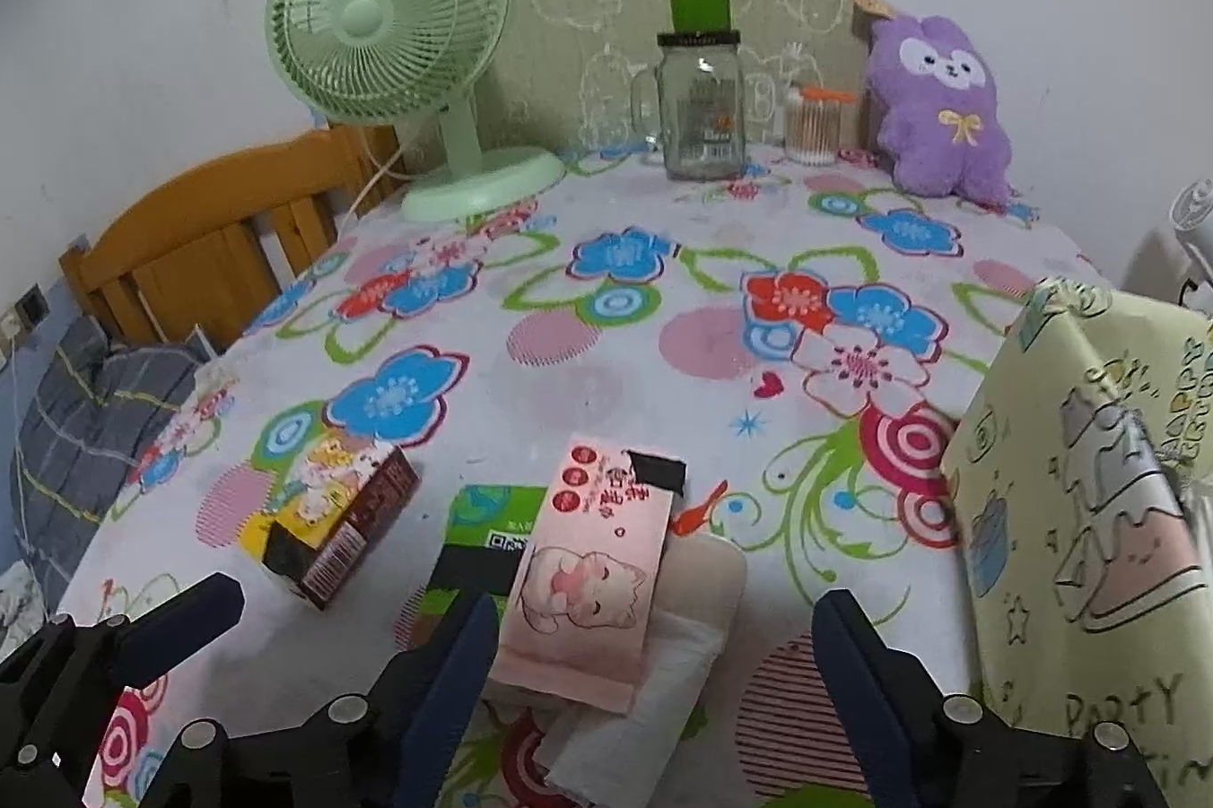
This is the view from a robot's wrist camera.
**Question:** The gripper is over the green fan and must go to the pink tissue pack at x=588, y=577. Which way across the image should it move, right or left?
A) right
B) left
**Answer:** A)

**Question:** If the camera turned toward the purple plush toy and badly overshot, from which edge of the view would the purple plush toy leave, left or right?
A) right
B) left
**Answer:** B)

**Question:** From the camera's view, is it untrue that the green fan is not to the left of the purple plush toy?
A) no
B) yes
**Answer:** B)

**Question:** Suppose someone stood far beyond both objects, looking straight back toward the camera. Which would be nearer to them, the green tissue pack at x=480, y=542 or the purple plush toy?
A) the green tissue pack
B) the purple plush toy
**Answer:** B)

